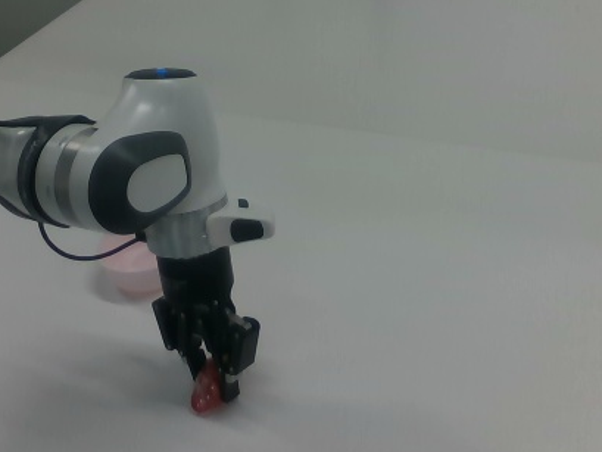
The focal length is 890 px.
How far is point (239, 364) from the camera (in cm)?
90.1
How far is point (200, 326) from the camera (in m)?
0.907
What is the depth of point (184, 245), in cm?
85.8
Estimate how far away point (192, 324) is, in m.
0.931
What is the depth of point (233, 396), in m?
0.934
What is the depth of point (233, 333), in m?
0.887
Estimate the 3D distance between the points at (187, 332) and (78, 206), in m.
0.233
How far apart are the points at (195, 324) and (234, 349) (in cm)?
5.0
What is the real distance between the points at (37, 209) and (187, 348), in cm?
24.2
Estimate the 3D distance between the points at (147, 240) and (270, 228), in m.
0.121
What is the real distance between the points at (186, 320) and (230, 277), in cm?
6.8
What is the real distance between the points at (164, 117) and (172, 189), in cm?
6.6
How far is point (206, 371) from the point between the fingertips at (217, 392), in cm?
2.6
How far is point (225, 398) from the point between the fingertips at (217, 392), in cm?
2.9
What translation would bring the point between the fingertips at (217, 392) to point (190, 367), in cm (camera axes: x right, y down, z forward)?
-2.8, -2.7, -0.2
